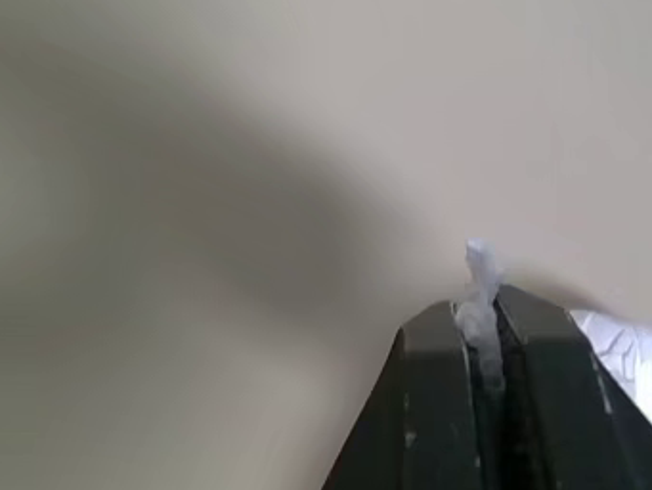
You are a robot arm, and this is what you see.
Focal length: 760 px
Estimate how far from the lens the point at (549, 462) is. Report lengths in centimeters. ~6.3 cm
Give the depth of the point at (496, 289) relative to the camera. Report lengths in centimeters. ~9.0 cm
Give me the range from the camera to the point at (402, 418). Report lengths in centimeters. ~6.9 cm
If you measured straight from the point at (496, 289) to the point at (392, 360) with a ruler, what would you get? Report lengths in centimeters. ~1.9 cm
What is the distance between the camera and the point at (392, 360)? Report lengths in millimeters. ~78 mm
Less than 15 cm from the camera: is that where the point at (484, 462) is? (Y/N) Y
